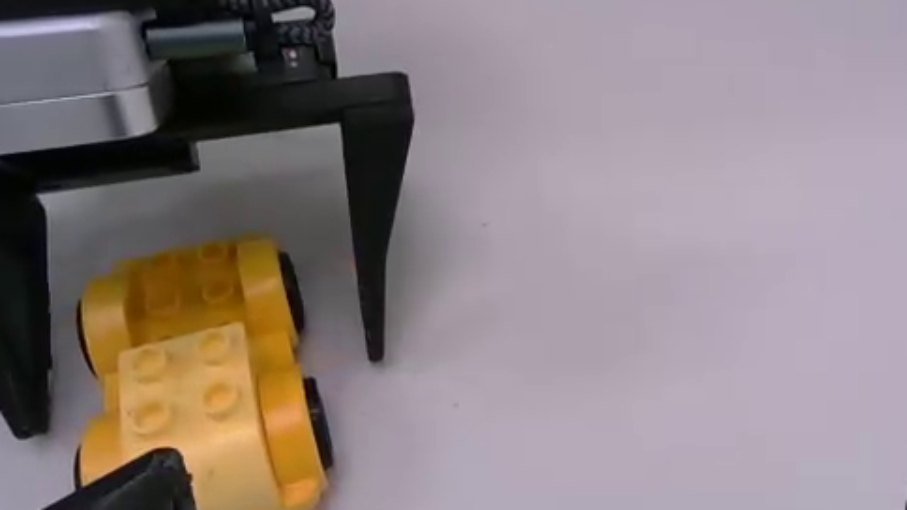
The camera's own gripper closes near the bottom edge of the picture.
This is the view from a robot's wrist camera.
In the approach direction, what's the distance between the fingertips and the car @ (197,445)?
A: 26 millimeters
B: 105 millimeters
C: 66 millimeters
D: 41 millimeters
=> C
how much left or right till im lined up with the car @ (197,445)
A: 87 millimeters left
B: 87 millimeters right
=> A
